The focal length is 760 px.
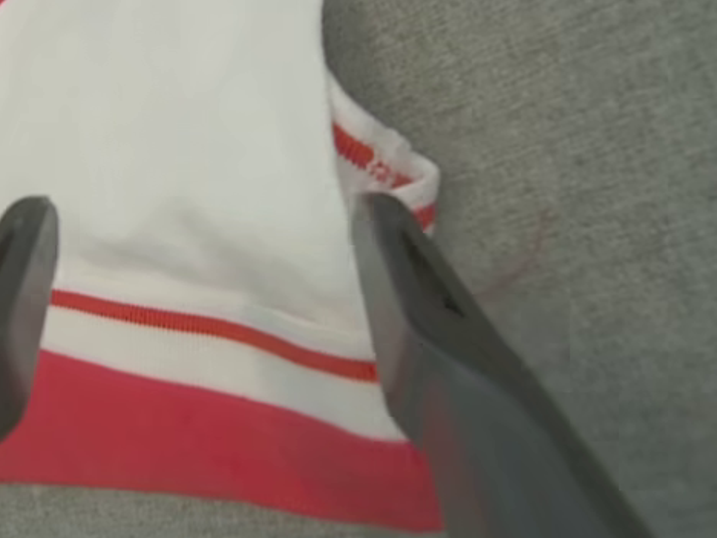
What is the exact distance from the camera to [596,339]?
0.116 m

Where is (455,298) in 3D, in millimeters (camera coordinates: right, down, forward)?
(10, 3, 91)

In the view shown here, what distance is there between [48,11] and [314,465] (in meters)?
0.116

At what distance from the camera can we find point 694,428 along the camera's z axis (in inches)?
4.36

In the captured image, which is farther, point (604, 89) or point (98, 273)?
point (98, 273)

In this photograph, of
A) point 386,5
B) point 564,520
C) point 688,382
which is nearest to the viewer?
point 564,520

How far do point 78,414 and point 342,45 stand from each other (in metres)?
0.092

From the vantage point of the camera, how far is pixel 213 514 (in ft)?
0.475

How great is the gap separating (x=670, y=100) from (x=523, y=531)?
0.219 feet

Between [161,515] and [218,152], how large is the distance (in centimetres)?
7.3

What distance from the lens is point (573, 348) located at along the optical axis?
11.7 centimetres

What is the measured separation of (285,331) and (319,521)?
0.033 metres

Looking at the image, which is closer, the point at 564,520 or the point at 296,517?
the point at 564,520

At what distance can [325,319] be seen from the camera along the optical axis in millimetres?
124

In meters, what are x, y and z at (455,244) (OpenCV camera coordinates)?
(0.015, -0.004, 0.125)

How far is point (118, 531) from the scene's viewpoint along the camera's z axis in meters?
0.156

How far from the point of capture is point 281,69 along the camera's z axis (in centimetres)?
12.8

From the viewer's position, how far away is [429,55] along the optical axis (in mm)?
130

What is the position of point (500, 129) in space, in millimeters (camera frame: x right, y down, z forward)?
(22, -22, 123)

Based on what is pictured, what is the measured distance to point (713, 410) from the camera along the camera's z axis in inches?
4.32

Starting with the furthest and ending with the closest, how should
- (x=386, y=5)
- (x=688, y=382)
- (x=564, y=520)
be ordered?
1. (x=386, y=5)
2. (x=688, y=382)
3. (x=564, y=520)
